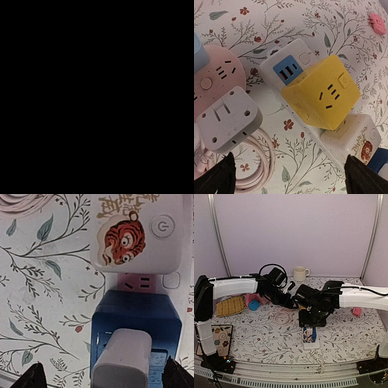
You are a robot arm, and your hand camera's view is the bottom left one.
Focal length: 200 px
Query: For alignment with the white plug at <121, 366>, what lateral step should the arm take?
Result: Right: 0.8 centimeters
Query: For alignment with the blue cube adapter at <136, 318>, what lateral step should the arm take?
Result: Right: 2.1 centimeters
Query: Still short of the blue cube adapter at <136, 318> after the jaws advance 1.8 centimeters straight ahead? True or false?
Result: True
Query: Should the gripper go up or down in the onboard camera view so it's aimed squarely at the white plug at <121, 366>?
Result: Up
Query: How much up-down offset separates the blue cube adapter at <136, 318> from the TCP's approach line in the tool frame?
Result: Up: 0.6 centimeters
